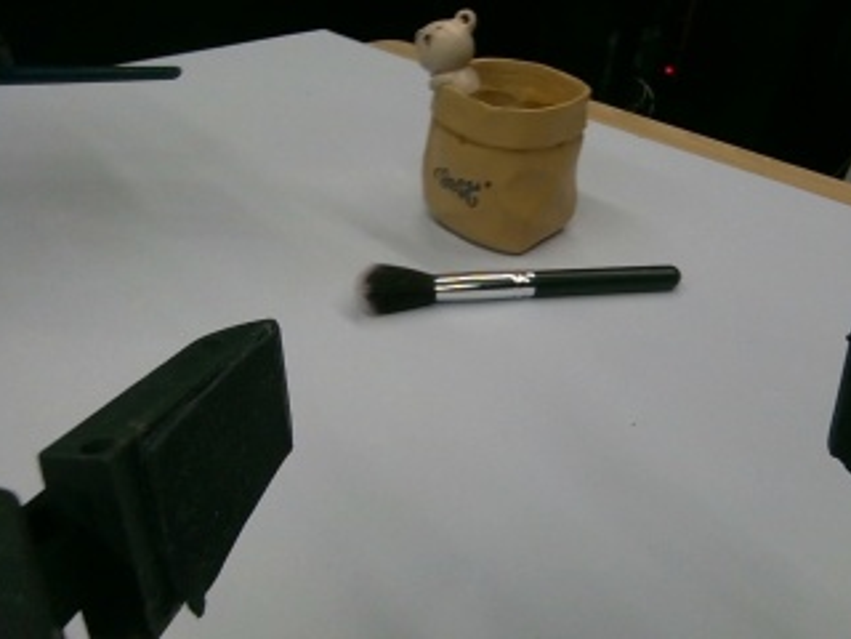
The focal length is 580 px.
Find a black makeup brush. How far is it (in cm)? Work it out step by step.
Location: (400, 288)
Edge pixels: (363, 288), (671, 288)
Apparent span = 671 - 363 = 308 px
True span ≈ 14.5 cm
Depth = focal length × true span / apparent span = 580 × 14.5 / 308 = 27.3 cm
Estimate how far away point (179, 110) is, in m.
0.426
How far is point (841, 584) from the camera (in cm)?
17.1
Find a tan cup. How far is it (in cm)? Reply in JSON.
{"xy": [506, 131], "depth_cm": 25.9}
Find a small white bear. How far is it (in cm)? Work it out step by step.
Location: (442, 38)
Edge pixels: (419, 52), (472, 50)
Apparent span = √((472 - 419)² + (52 - 50)²) = 53 px
True span ≈ 2.4 cm
Depth = focal length × true span / apparent span = 580 × 2.4 / 53 = 26.3 cm
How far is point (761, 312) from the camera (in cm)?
27.7
